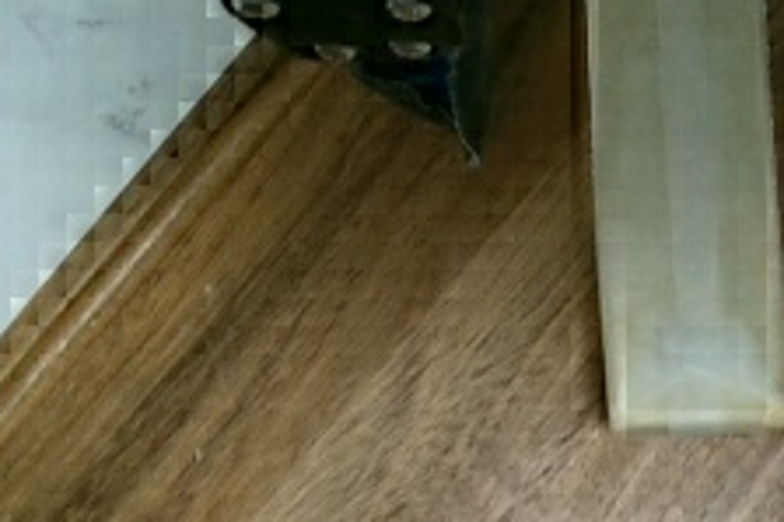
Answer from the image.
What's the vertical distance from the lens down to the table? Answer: 218 mm
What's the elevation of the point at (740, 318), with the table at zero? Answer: 27 mm
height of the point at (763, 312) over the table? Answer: 27 mm
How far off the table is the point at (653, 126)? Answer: 29 mm
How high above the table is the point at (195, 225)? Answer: 0 mm
